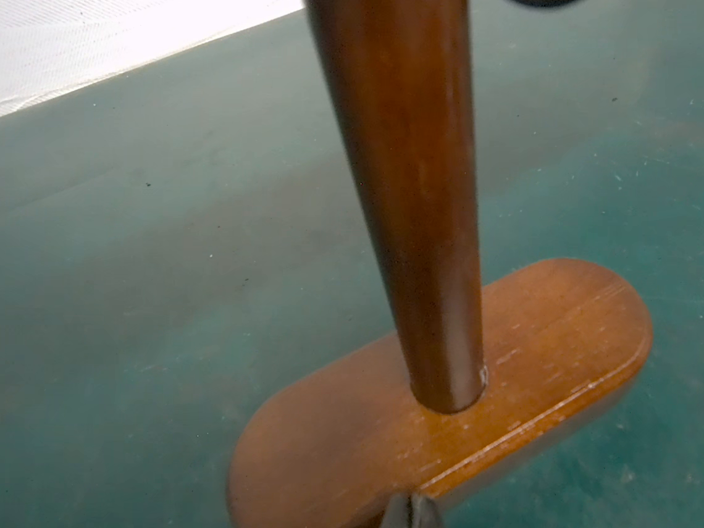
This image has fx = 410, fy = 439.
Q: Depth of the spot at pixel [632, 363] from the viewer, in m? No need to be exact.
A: about 0.10 metres
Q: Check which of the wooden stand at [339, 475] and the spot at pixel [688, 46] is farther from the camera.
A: the spot at pixel [688, 46]
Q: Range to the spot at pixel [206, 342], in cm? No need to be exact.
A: about 16 centimetres
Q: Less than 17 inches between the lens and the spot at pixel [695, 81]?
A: yes
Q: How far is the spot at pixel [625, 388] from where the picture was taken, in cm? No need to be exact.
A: about 11 centimetres
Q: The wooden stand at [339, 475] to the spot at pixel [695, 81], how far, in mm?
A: about 240 millimetres
